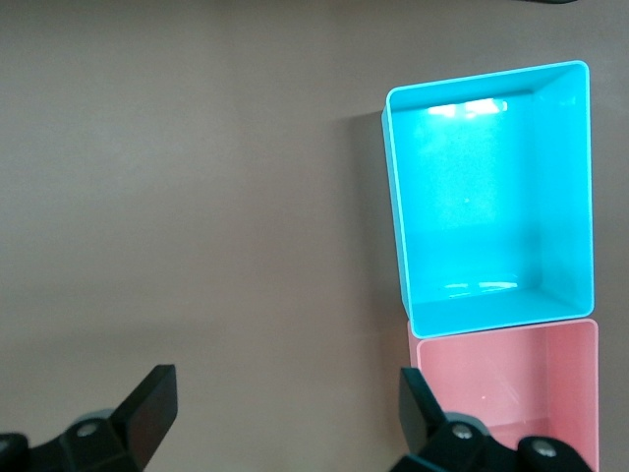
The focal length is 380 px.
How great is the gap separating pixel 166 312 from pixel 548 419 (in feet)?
2.06

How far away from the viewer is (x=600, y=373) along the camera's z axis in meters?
0.60

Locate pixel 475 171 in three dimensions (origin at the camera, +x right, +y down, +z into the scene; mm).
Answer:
(230, -96, 551)

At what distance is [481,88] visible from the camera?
0.49 meters

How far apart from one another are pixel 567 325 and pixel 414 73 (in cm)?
41.6

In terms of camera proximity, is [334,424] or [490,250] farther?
[334,424]

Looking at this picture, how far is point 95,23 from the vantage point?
519 mm

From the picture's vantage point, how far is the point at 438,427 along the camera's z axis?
0.364ft

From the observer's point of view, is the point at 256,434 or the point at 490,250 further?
the point at 256,434

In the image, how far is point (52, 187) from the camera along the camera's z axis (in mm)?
558

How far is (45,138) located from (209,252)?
28.7 centimetres

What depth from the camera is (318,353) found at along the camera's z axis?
0.60 meters

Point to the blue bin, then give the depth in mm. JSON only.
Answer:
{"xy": [491, 317], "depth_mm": 505}

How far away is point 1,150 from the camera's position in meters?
0.55

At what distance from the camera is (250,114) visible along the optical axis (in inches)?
21.24

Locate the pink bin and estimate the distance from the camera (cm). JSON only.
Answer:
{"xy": [511, 393], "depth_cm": 59.7}

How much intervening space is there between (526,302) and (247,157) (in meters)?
0.45

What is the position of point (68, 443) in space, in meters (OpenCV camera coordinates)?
(-0.066, 0.055, 0.100)

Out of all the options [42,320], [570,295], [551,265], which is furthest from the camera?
[42,320]
